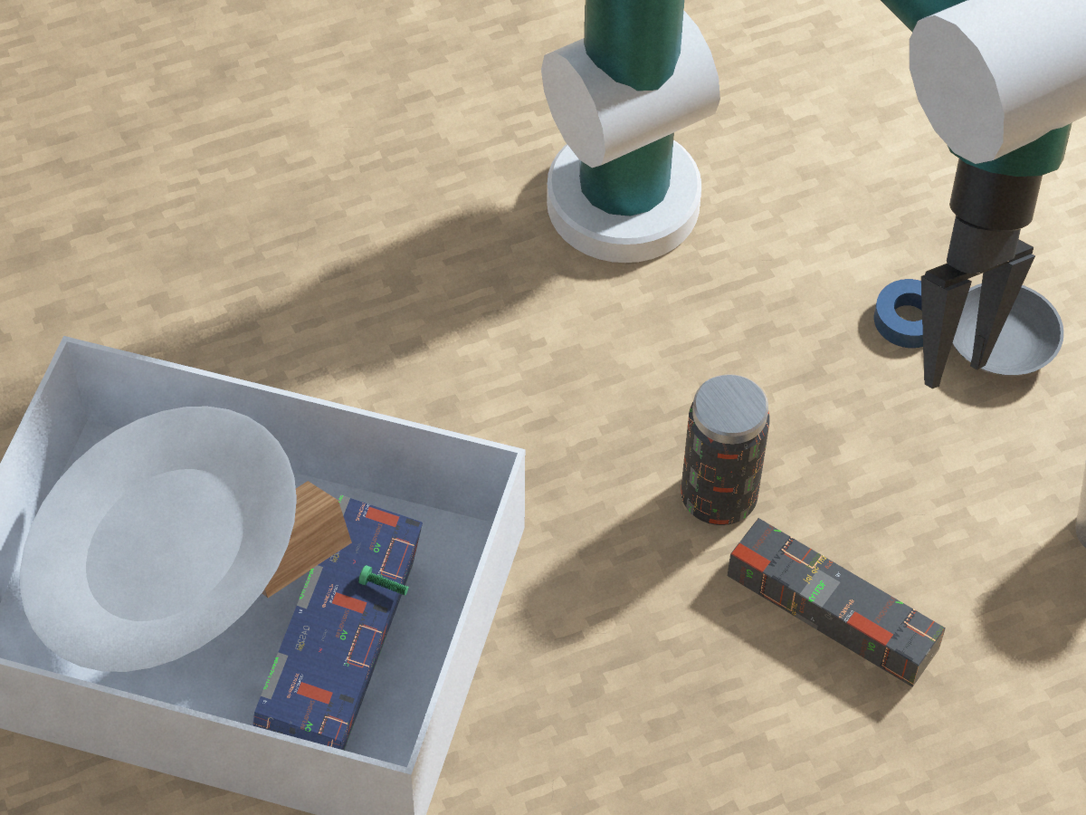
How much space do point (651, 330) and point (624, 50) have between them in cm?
27.5

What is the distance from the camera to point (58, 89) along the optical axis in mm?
2321

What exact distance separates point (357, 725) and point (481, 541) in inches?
7.78

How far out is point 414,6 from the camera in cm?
238.7

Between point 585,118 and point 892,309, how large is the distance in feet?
1.084

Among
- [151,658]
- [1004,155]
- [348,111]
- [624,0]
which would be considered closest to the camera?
[1004,155]

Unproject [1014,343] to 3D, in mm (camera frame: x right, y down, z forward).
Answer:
(422, -57, 2157)

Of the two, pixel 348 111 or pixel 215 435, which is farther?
pixel 348 111

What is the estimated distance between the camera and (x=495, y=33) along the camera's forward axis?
7.768ft

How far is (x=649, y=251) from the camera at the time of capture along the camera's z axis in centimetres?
219.6

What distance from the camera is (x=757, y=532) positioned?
6.573 feet

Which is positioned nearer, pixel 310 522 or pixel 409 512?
pixel 310 522

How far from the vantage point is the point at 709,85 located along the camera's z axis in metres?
2.084

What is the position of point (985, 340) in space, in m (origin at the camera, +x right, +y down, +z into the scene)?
(0.330, -0.050, 1.795)

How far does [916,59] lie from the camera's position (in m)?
1.676

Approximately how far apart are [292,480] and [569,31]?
26.70 inches

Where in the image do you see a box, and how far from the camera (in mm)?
[338,630], 1898 mm

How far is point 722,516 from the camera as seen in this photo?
2032mm
